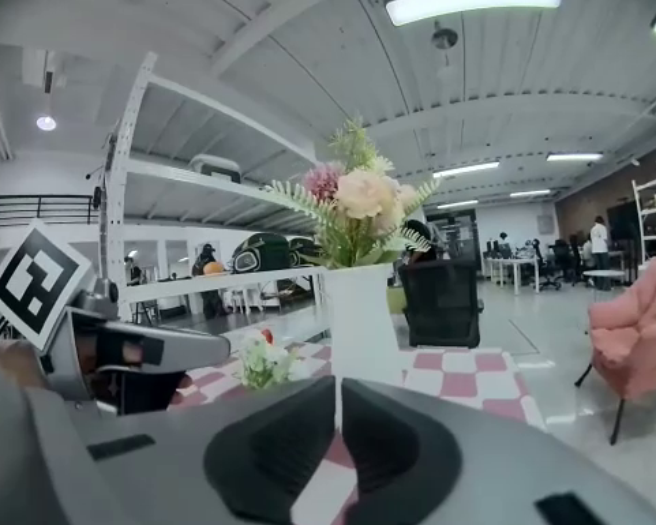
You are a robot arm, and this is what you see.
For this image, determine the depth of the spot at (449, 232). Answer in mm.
Maybe 4939 mm.

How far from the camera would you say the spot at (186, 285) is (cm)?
Approximately 65.2 cm.

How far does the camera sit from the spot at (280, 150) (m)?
1.310 m or so.

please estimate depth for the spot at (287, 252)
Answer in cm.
Roughly 135.6 cm.

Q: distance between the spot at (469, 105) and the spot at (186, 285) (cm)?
roughly 320.9 cm

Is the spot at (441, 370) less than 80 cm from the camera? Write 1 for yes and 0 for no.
1

